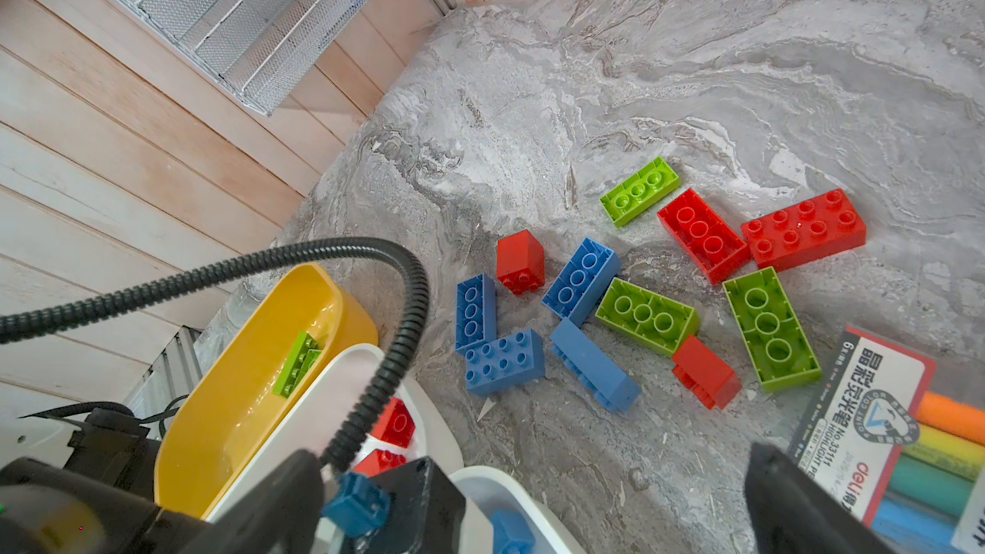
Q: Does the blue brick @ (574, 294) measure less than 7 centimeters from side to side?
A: yes
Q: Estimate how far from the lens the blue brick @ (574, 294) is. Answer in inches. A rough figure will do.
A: About 14 inches.
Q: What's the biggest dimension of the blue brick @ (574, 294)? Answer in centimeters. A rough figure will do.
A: Estimated 7 centimeters.
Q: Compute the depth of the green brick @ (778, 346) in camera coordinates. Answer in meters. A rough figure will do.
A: It's about 0.26 meters away.
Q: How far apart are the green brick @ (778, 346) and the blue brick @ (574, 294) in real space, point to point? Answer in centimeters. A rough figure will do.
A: The distance is about 14 centimeters.
